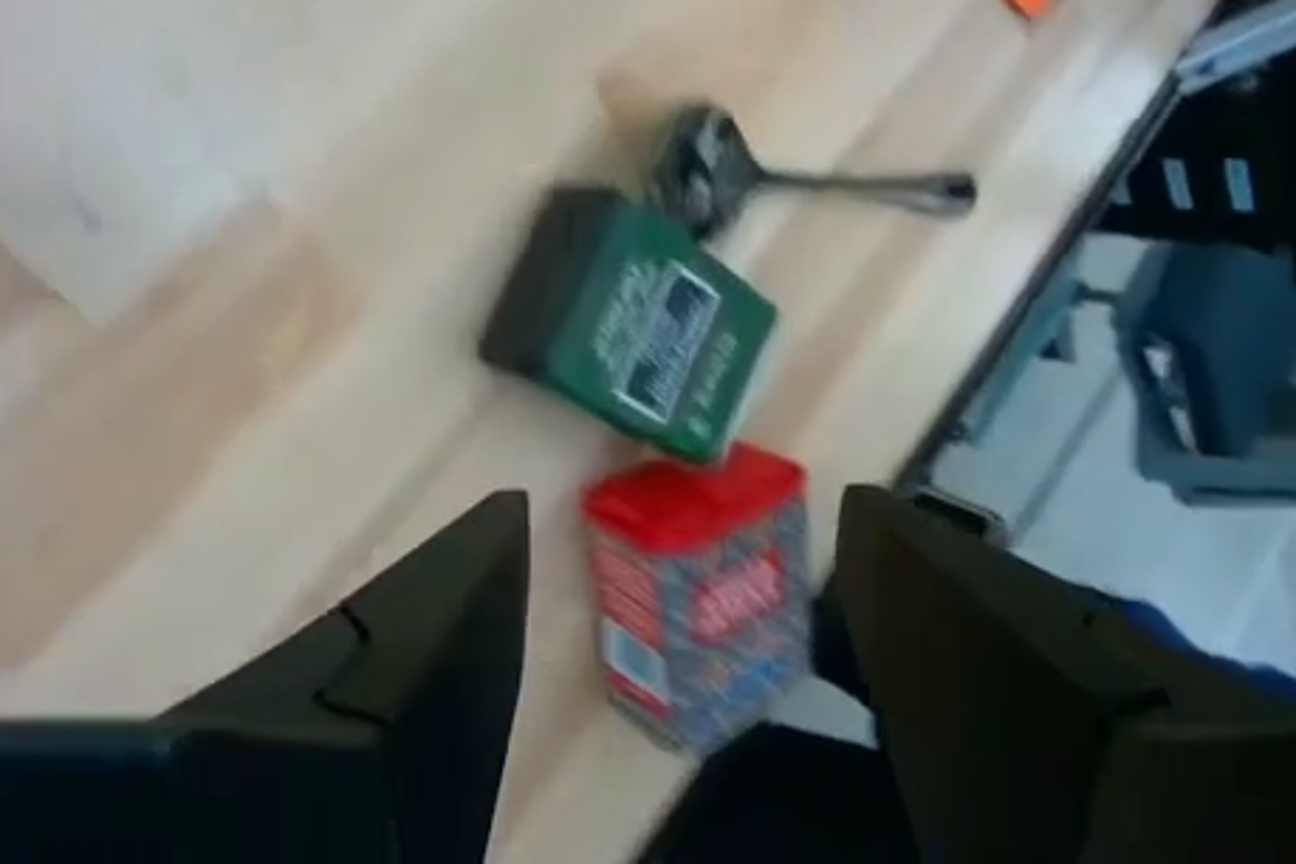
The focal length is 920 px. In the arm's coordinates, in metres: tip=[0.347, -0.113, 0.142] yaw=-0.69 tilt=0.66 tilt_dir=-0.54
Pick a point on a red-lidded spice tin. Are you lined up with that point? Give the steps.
Red-lidded spice tin: at (701, 577)
Where the gripper would land if it went straight down: (271, 316)
Offset right in the image ≈ 0.106 m
Offset up in the image ≈ -0.086 m
Image right, in the arm's axes = (cos(yaw), sin(yaw)) = (cos(-0.69), sin(-0.69)) = (0.771, -0.637)
Image up, in the arm's axes = (-sin(yaw), cos(yaw)) = (0.637, 0.771)
Move = offset right × image right + offset up × image up = 0.106 × (0.771, -0.637) + (-0.086) × (0.637, 0.771) = (0.027, -0.134) m
New position = tip + move = (0.347, -0.113) + (0.027, -0.134) = (0.374, -0.247) m
Distance to move = √(0.027² + (-0.134)²) = 0.137 m
Lined up (within 0.02 m)? 0.137 ≥ 0.02, so no
